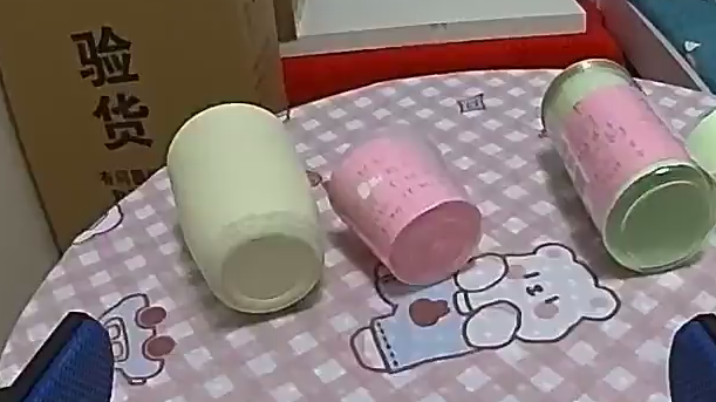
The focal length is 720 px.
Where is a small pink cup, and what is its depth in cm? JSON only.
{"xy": [406, 216], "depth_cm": 35.6}
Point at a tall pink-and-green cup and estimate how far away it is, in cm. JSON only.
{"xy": [632, 181], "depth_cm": 34.6}
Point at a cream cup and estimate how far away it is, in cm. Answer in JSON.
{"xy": [245, 222], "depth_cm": 33.8}
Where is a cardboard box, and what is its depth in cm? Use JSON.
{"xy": [128, 22], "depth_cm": 107.8}
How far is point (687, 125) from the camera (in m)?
0.502
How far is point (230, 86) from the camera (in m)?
1.145
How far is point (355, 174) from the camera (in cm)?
38.8
